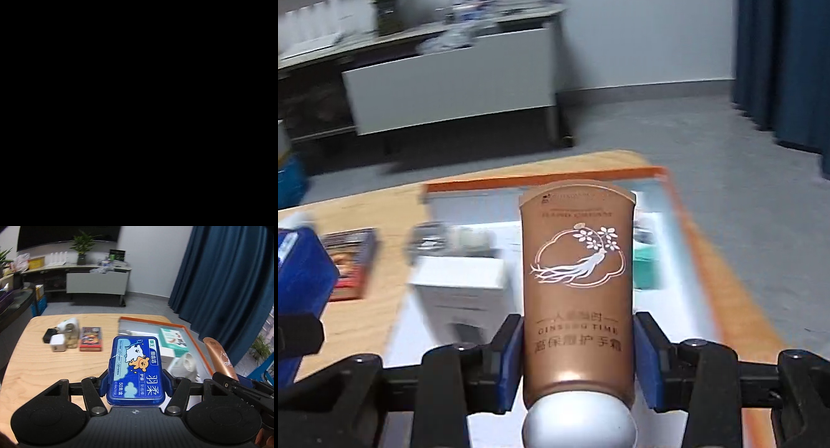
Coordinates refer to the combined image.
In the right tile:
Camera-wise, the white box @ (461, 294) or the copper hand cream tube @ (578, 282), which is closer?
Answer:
The copper hand cream tube
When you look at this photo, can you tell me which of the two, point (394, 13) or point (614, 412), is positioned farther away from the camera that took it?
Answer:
Point (394, 13)
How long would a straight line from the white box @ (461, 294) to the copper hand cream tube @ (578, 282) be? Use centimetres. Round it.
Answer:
~14 cm
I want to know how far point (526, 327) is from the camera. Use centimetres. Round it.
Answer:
~13 cm
